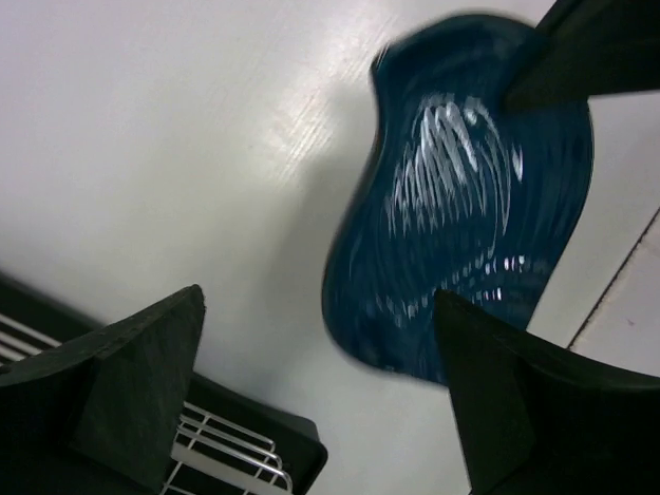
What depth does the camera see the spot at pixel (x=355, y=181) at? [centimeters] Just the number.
38.2
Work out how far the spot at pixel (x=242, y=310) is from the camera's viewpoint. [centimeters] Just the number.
38.4
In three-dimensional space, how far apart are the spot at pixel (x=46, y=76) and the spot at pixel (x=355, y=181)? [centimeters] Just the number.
27.0
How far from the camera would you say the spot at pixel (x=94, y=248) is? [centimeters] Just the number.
36.0
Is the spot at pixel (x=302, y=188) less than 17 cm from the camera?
Nope.
